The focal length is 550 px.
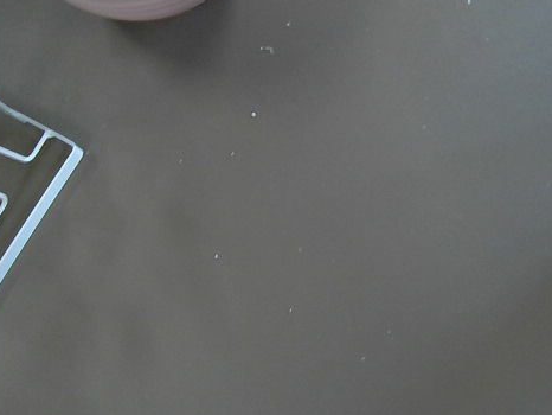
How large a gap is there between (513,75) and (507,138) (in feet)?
0.17

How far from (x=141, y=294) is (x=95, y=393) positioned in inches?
2.83

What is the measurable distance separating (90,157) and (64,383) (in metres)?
0.16

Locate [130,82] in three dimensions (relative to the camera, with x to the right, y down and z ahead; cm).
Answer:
(-11.3, -9.8, 43.8)

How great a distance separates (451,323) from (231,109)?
22.6 centimetres

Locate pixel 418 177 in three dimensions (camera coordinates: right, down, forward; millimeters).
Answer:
(106, -22, 404)

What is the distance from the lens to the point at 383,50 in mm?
429

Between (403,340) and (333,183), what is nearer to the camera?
(403,340)

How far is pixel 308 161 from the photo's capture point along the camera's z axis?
0.41 m

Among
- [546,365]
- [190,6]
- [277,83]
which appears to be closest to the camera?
[546,365]

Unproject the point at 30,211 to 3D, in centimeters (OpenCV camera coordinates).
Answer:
(-18.1, 0.3, 41.9)

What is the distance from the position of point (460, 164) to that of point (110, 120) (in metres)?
0.27

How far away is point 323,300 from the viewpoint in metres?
0.39

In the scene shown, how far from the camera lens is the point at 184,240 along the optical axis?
40.6 cm

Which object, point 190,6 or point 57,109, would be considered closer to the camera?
point 190,6

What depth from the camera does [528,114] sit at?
1.339ft

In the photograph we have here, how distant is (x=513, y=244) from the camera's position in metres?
0.39

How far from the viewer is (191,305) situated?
39.5 centimetres

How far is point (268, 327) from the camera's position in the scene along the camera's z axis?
0.39 metres

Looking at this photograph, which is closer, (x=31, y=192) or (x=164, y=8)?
(x=164, y=8)

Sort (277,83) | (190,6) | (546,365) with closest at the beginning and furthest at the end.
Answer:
(546,365), (190,6), (277,83)

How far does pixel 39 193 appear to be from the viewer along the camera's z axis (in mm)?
421

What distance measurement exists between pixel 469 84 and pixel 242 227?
0.21 meters
